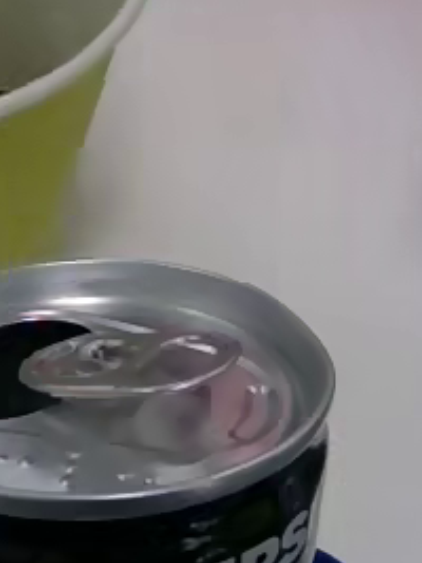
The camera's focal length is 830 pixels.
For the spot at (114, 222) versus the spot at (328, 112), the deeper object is the spot at (328, 112).
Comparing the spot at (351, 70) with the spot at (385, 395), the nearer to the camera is the spot at (385, 395).
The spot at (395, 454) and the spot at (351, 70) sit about twenty-eight centimetres from each other.
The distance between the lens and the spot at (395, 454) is forty-seven centimetres.
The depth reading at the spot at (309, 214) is fifty-four centimetres.
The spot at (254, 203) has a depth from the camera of fifty-three centimetres.
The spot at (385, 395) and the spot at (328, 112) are twenty-one centimetres apart.
